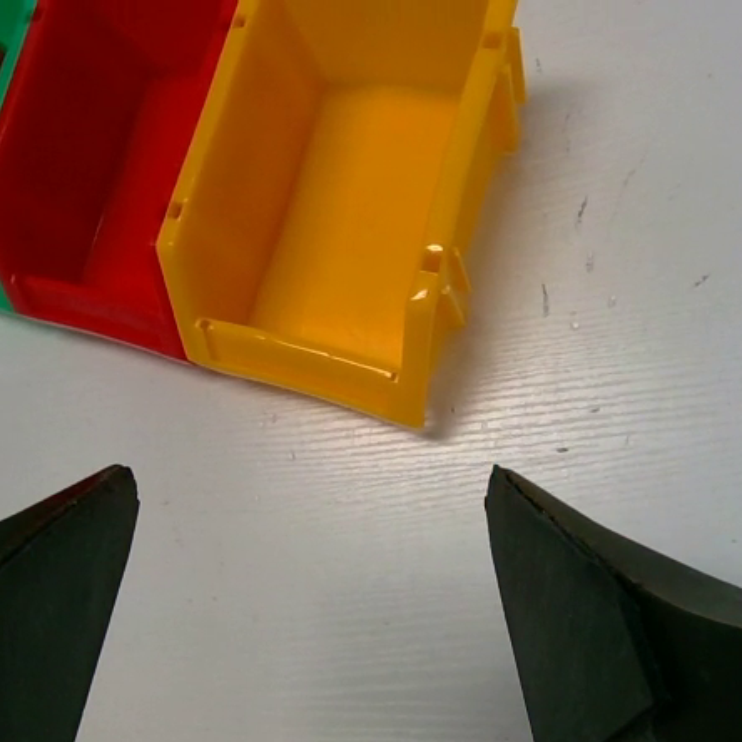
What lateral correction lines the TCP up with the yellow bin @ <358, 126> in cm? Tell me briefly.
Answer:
Probably 1.5 centimetres right.
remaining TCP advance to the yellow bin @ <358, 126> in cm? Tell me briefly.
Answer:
About 24.6 centimetres.
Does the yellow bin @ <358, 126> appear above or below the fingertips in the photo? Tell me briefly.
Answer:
The yellow bin @ <358, 126> appears above the fingertips in the photo.
